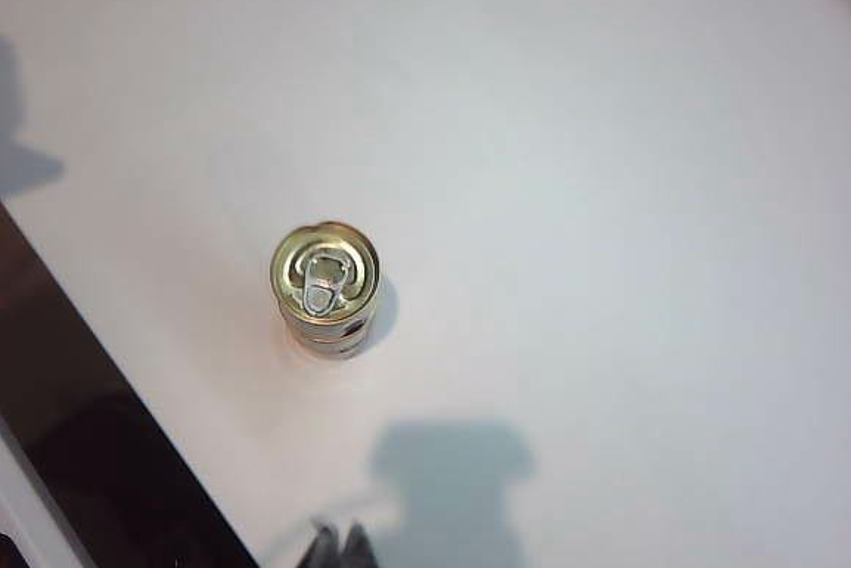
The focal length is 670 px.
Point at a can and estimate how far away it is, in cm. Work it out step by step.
Position in the image: (326, 264)
Endpoints: (273, 289), (376, 289)
Apparent span = 376 - 273 = 103 px
Actual span: about 5.1 cm
Distance from the camera = focal length * actual span / apparent span = 670 * 5.1 / 103 = 33.2 cm
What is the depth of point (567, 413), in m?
0.432
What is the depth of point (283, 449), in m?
0.414
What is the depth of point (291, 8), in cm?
48.4
